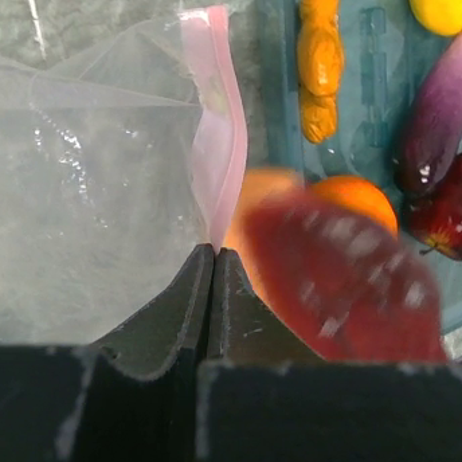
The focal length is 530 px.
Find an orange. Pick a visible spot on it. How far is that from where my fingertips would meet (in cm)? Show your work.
Where the fingertips would meet: pixel (218, 259), depth ≈ 14.9 cm
Orange: pixel (356, 194), depth ≈ 35.4 cm
Forward = object depth - fingertip depth = 35.4 - 14.9 = 20.5 cm
Right of the fingertips ≈ 8.4 cm
Down from the fingertips ≈ -2.0 cm
Total distance = √(forward² + right² + down²) = √(20.5² + 8.4² + (-2.0)²) = 22.2 cm
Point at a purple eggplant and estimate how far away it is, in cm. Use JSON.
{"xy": [431, 139], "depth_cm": 38.7}
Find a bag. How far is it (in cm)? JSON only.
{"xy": [24, 203], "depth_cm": 30.3}
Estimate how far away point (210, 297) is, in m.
0.11
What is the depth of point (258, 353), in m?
0.08
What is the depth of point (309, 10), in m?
0.27
